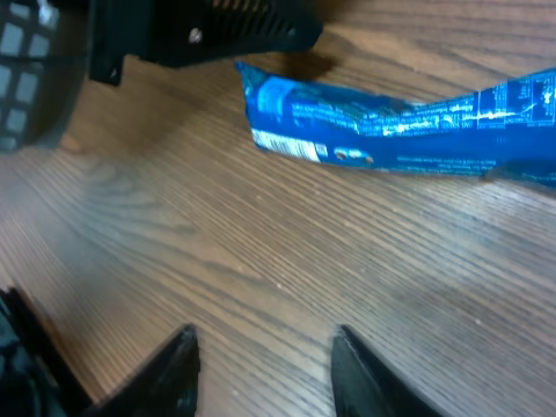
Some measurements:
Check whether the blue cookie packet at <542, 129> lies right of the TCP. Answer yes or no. yes
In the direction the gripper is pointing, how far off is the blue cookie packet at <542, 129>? 6.1 centimeters
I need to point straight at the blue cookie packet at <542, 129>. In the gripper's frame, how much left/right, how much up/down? 9.9 centimeters to the right, 4.1 centimeters up
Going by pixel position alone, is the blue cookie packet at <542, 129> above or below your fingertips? above
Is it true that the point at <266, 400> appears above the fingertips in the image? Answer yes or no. no
